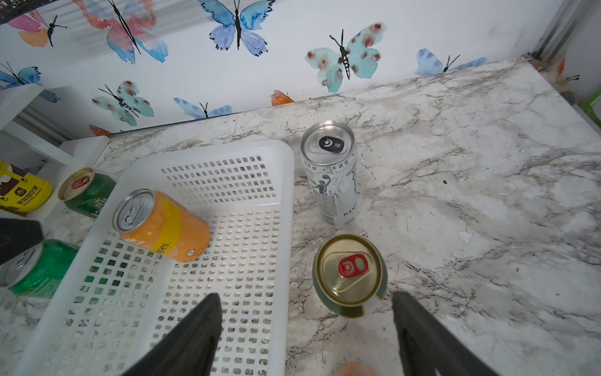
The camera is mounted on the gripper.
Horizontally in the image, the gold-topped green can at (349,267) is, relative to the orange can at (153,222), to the right.
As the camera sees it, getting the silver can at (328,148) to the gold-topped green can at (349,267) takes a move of 13 millimeters to the right, 96 millimeters down and 29 millimeters back.
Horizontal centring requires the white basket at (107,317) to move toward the right.
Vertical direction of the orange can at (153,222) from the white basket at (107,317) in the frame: up
